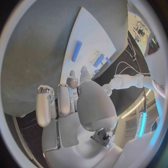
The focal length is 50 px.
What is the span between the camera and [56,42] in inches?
3.06

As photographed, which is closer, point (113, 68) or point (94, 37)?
point (94, 37)

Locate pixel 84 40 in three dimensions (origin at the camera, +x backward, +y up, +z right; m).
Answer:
(-0.108, 0.095, 0.007)

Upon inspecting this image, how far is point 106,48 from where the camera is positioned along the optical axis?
0.20m

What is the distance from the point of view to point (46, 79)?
136 millimetres

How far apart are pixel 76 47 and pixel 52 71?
9.5 cm

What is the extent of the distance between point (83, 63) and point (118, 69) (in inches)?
27.60

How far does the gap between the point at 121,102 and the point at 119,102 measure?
6.1cm

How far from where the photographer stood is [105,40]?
5.74 inches

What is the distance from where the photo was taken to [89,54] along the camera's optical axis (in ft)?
0.56

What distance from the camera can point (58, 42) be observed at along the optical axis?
3.18 inches

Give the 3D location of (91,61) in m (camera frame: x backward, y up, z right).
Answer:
(-0.199, 0.081, 0.041)

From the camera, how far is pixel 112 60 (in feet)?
1.63

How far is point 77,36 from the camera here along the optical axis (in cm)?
8.9

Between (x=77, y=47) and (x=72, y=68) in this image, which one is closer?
(x=77, y=47)

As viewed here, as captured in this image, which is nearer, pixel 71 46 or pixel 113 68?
pixel 71 46

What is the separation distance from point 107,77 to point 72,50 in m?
0.80

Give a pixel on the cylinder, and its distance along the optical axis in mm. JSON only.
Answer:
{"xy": [77, 51], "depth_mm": 109}
